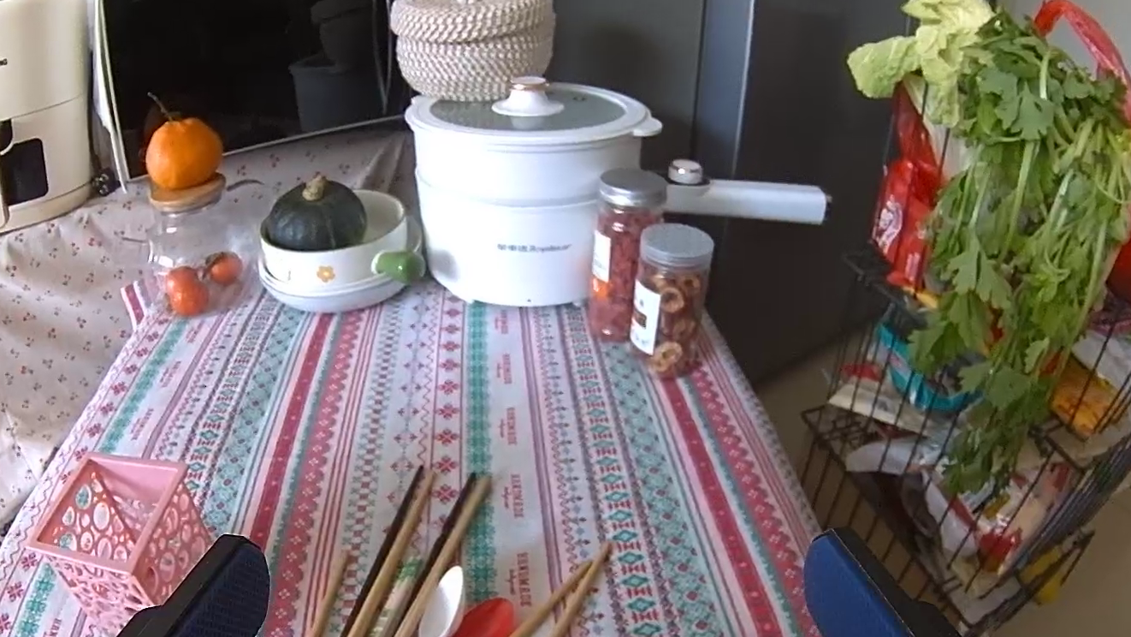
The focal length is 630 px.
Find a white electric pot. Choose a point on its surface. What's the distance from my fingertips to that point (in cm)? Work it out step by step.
Where the fingertips would meet: pixel (546, 517), depth: about 12.9 cm
White electric pot: pixel (506, 175), depth: about 52.5 cm
Ahead = object depth - fingertip depth = 52.5 - 12.9 = 39.6 cm
Right of the fingertips: about -3.0 cm
Down from the fingertips: about -17.8 cm
Straight-line distance = sqrt(ahead^2 + right^2 + down^2) = sqrt(39.6^2 + (-3.0)^2 + (-17.8)^2) = 43.5 cm
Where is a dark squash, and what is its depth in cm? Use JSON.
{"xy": [322, 213], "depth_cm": 57.3}
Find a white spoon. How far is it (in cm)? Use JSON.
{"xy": [441, 619], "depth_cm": 32.9}
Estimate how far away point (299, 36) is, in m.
0.651
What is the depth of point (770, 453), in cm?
45.4
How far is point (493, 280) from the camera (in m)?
0.590
